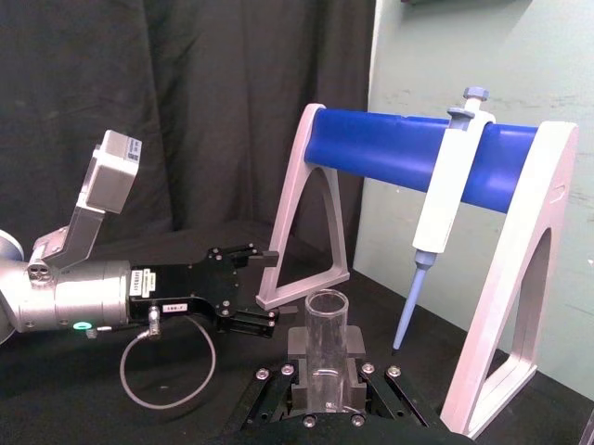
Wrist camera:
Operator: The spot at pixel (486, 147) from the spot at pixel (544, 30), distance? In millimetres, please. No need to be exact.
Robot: 465 mm
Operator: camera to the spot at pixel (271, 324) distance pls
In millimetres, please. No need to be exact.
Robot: 341 mm
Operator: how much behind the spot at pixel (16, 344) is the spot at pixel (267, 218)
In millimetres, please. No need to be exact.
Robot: 474 mm
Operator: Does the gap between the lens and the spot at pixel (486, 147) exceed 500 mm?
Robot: no
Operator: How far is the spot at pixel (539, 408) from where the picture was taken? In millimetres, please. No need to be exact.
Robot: 374 mm
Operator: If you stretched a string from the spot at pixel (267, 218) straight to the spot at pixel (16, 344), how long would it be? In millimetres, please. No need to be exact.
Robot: 565 mm
